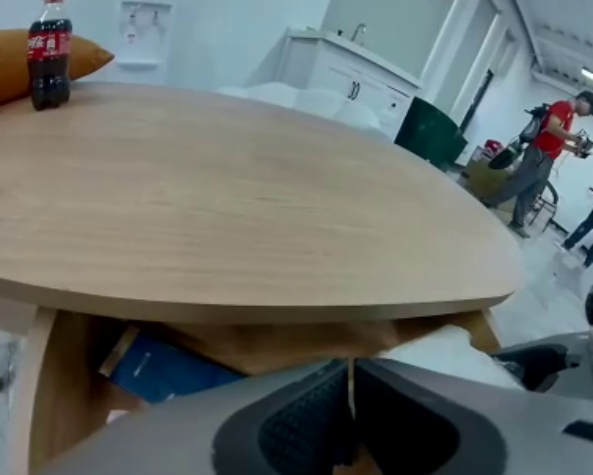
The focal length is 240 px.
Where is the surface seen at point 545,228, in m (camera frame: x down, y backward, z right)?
(-0.176, -2.238, 3.502)

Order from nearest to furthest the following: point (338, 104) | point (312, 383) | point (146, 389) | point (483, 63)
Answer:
point (312, 383), point (146, 389), point (338, 104), point (483, 63)

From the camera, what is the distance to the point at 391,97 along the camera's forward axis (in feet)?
4.956

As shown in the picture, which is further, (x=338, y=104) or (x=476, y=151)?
(x=476, y=151)

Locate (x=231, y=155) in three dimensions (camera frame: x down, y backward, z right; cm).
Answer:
(-7.1, -20.6, -5.8)

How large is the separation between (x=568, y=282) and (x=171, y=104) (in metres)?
2.698

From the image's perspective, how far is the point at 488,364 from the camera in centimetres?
10.5

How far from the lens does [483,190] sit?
2204 mm

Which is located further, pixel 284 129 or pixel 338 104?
pixel 338 104

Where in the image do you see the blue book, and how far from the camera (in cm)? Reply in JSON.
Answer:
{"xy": [168, 372], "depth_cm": 13.7}

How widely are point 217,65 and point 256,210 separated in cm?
168.1

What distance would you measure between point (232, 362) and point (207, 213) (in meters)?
0.111

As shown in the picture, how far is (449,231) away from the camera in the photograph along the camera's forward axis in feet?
0.640

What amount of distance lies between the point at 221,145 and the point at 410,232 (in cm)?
18.9

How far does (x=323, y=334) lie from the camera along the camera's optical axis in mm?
201

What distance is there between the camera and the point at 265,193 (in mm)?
167

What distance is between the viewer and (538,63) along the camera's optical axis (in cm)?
232.8

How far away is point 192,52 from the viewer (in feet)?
4.015
